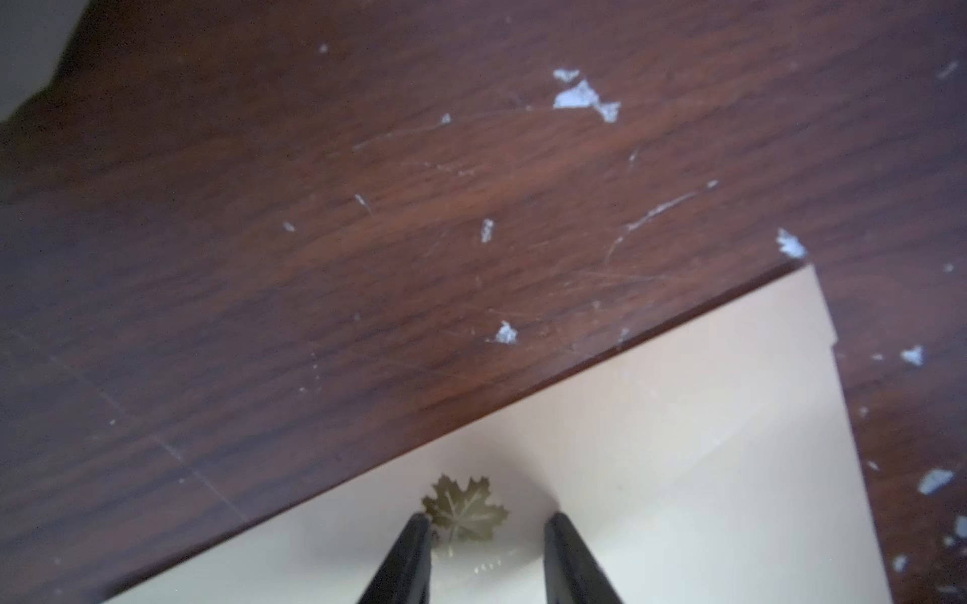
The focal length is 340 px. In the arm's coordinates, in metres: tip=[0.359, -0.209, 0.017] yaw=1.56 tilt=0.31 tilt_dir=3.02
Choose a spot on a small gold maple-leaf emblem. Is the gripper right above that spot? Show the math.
Small gold maple-leaf emblem: pixel (465, 519)
Where the gripper would land: (483, 503)
Error right in the picture ≈ -0.005 m
Error up in the picture ≈ -0.002 m
Picture right, in the arm's axes = (cos(yaw), sin(yaw)) = (cos(1.56), sin(1.56)) = (0.011, 1.000)
Picture up, in the arm's axes = (-sin(yaw), cos(yaw)) = (-1.000, 0.011)
Move = error right × picture right + error up × picture up = -0.005 × (0.011, 1.000) + (-0.002) × (-1.000, 0.011) = (0.002, -0.005) m
New position = tip + move = (0.359, -0.209) + (0.002, -0.005) = (0.361, -0.214) m
Length of the move = √(0.002² + (-0.005)²) = 0.005 m
Lined up (within 0.02 m)? 0.005 < 0.02, so yes
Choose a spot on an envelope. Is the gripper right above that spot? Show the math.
Envelope: pixel (690, 447)
Where the gripper would land: (483, 503)
Error right in the picture ≈ 0.055 m
Error up in the picture ≈ 0.017 m
Picture right, in the arm's axes = (cos(yaw), sin(yaw)) = (cos(1.56), sin(1.56)) = (0.011, 1.000)
Picture up, in the arm's axes = (-sin(yaw), cos(yaw)) = (-1.000, 0.011)
Move = error right × picture right + error up × picture up = 0.055 × (0.011, 1.000) + 0.017 × (-1.000, 0.011) = (-0.016, 0.055) m
New position = tip + move = (0.359, -0.209) + (-0.016, 0.055) = (0.343, -0.154) m
Length of the move = √((-0.016)² + 0.055²) = 0.057 m
Lined up (within 0.02 m)? 0.057 ≥ 0.02, so no
